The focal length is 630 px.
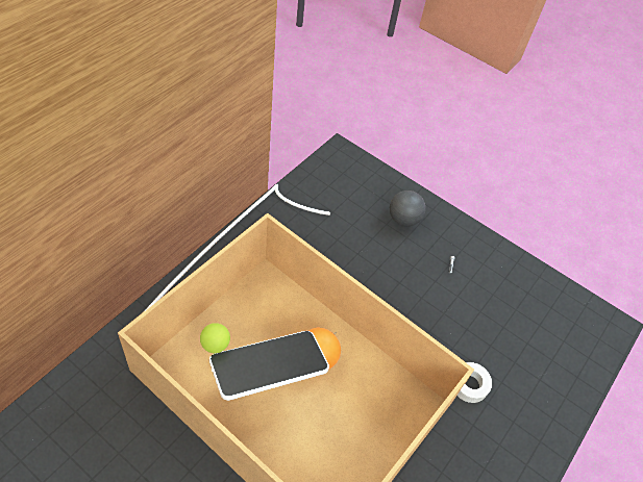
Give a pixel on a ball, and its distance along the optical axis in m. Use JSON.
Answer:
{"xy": [215, 337], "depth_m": 0.882}

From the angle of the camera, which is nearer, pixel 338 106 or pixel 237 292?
pixel 237 292

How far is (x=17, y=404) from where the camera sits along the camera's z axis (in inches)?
36.09

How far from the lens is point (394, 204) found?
3.785ft

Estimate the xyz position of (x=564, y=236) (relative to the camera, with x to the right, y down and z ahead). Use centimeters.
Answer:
(79.4, -1.4, 206.9)

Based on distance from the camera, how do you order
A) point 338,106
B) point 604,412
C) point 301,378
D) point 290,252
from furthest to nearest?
point 338,106
point 604,412
point 290,252
point 301,378

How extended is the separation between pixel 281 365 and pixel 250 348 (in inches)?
2.12

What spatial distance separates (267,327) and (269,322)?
0.40 inches

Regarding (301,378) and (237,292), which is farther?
(237,292)

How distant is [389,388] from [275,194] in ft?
1.420

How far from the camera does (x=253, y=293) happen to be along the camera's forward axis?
1.066m

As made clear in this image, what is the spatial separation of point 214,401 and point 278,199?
414 millimetres

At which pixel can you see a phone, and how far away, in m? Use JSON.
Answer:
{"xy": [267, 364], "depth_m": 0.898}

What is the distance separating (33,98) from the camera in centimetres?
88.0

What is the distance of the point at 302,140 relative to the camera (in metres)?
2.214

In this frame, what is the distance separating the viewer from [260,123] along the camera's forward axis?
142.8cm

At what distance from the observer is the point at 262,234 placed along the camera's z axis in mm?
1040

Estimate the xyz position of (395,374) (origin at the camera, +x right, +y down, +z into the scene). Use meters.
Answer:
(0.117, 0.212, 1.003)

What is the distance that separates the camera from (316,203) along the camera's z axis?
1201 mm
